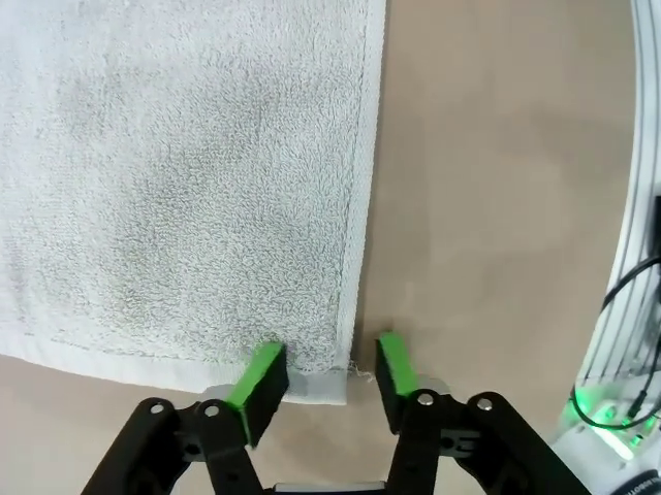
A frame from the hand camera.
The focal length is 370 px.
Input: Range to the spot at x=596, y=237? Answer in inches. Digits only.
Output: 5.8
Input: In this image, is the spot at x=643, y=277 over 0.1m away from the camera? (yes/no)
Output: Yes.
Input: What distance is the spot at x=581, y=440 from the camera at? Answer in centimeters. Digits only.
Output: 32.5
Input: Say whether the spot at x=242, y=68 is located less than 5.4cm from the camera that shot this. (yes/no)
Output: No.
